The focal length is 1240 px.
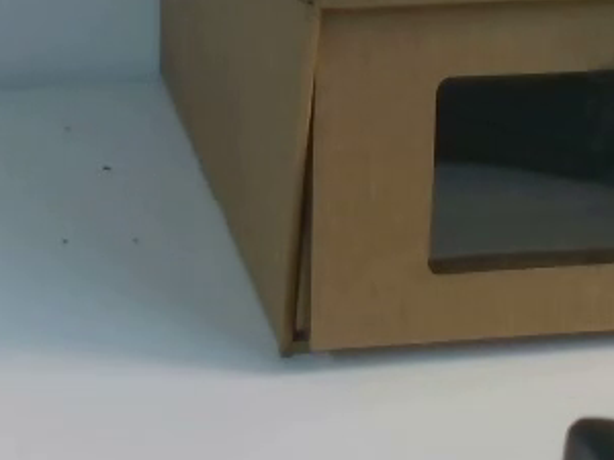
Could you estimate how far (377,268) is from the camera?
50.9 cm

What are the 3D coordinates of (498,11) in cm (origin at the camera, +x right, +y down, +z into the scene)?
(7.0, -8.1, 47.2)

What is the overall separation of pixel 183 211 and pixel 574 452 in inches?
20.78

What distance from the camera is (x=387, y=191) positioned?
19.50 inches

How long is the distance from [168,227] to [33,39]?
227mm

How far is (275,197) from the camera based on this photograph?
52.4cm

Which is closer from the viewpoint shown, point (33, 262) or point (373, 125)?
point (373, 125)

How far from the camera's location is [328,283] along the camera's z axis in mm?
506

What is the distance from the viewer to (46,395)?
19.01 inches

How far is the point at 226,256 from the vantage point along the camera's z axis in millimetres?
595

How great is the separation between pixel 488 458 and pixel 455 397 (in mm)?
40

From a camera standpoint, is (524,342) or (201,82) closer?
(524,342)

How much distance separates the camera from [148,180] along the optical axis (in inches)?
26.30

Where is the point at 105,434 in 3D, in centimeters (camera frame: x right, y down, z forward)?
(-7.5, 7.7, 46.2)

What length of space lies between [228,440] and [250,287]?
0.385 ft

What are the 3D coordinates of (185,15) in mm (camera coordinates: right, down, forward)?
(-69, -122, 705)

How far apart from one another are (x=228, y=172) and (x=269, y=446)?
0.190m

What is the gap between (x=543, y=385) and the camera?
50.9cm

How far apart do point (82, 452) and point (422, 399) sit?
135mm

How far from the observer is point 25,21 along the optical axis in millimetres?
775
